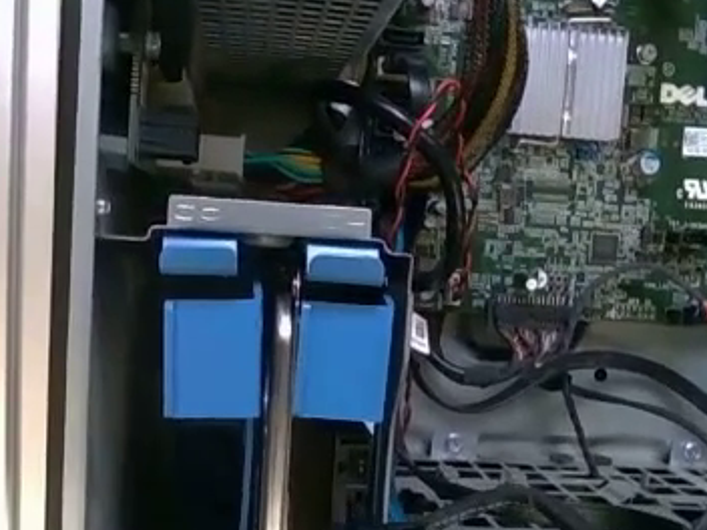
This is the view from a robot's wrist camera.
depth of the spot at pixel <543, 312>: 32.3 cm
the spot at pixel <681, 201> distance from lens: 33.2 cm
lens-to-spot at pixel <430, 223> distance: 29.8 cm
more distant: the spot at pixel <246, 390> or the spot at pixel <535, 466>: the spot at pixel <535, 466>
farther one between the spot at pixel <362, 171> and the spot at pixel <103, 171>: the spot at pixel <362, 171>
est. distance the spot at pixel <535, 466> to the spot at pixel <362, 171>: 14.5 cm
